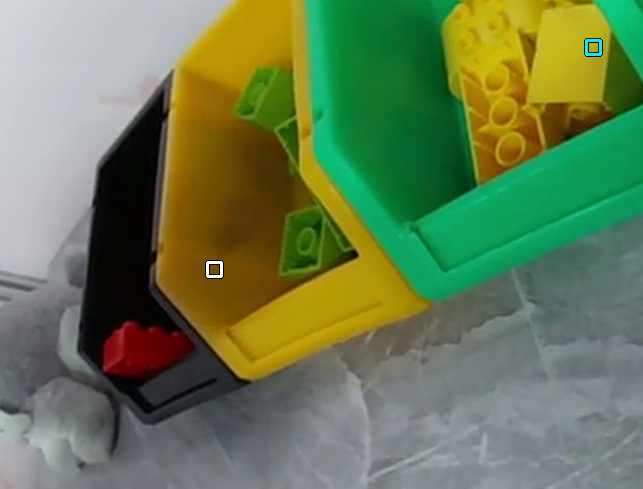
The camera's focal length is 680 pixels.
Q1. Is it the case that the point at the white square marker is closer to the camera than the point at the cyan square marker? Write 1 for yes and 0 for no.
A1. 0

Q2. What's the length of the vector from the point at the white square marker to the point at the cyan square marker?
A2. 20.6 centimeters

